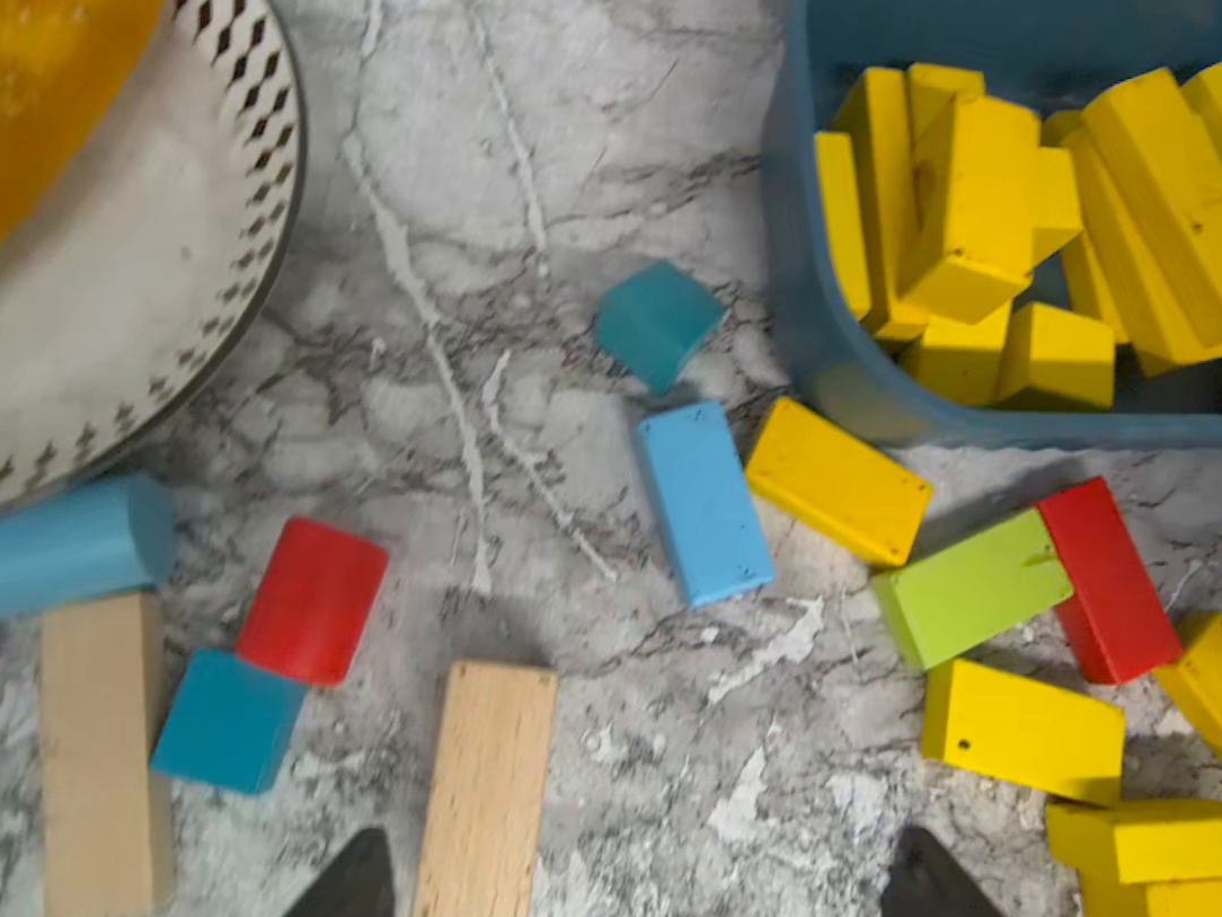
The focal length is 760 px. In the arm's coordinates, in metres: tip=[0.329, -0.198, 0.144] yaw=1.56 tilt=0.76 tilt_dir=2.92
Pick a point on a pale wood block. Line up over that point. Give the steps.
Pale wood block: at (496, 724)
Spot straight below the gripper: (549, 759)
Offset right in the picture: about -0.014 m
Offset up in the picture: about 0.008 m
Picture right, in the arm's axes = (cos(yaw), sin(yaw)) = (cos(1.56), sin(1.56)) = (0.011, 1.000)
Picture up, in the arm's axes = (-sin(yaw), cos(yaw)) = (-1.000, 0.011)
Move = offset right * picture right + offset up * picture up = -0.014 * (0.011, 1.000) + 0.008 * (-1.000, 0.011) = (-0.008, -0.014) m
Goal = tip + move = (0.329, -0.198) + (-0.008, -0.014) = (0.321, -0.212) m
Length of the move = sqrt((-0.008)^2 + (-0.014)^2) = 0.016 m
Lined up before the move (within 0.02 m)? 0.016 < 0.02, so yes
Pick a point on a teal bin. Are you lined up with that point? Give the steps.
Teal bin: at (1060, 6)
Spot straight below the gripper: (549, 759)
Offset right in the picture: about 0.175 m
Offset up in the picture: about 0.235 m
Picture right, in the arm's axes = (cos(yaw), sin(yaw)) = (cos(1.56), sin(1.56)) = (0.011, 1.000)
Picture up, in the arm's axes = (-sin(yaw), cos(yaw)) = (-1.000, 0.011)
Move = offset right * picture right + offset up * picture up = 0.175 * (0.011, 1.000) + 0.235 * (-1.000, 0.011) = (-0.233, 0.178) m
Goal = tip + move = (0.329, -0.198) + (-0.233, 0.178) = (0.096, -0.020) m
Length of the move = sqrt((-0.233)^2 + 0.178^2) = 0.293 m
Lined up (within 0.02 m)? 0.293 >= 0.02, so no
